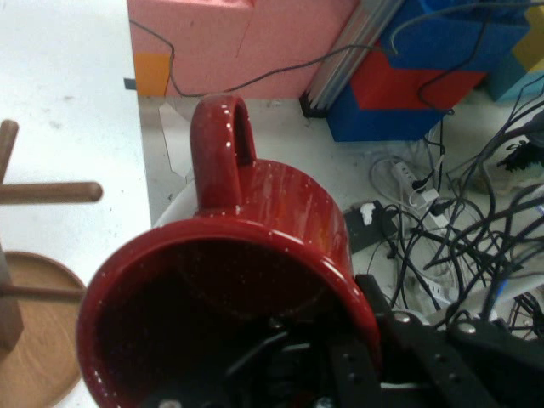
I want to know how far point <326, 90> is from point <303, 151>. Give it in m.

0.17 m

In this picture, how far from the camera is point <400, 264>, in m?

1.34 m

Straight-line distance, point <155, 59> to point <64, 345>, in m?

0.87 m

Point <155, 59> and point <326, 90>: which of them is farther from the lens?

point <326, 90>

